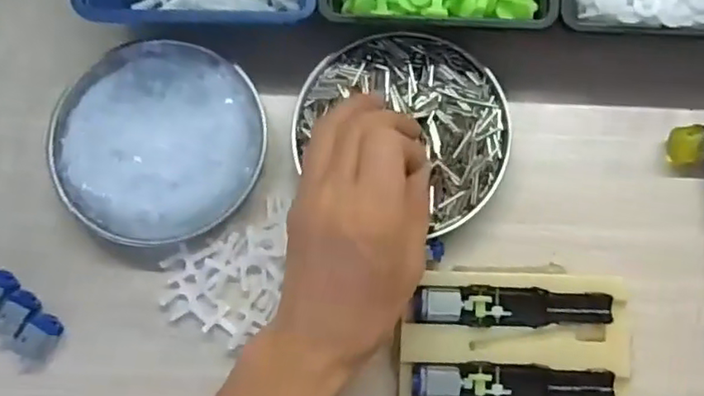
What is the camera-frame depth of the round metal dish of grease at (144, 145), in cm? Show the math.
Edges: (47, 145), (267, 145)
Real span across the line of sight ≈ 14.0 cm
Span in pixels = 267 − 47 = 220 px
Focal length ≈ 630 px
Depth = focal length × real span ÷ span in pixels = 630 × 14.0 ÷ 220 = 40.1 cm
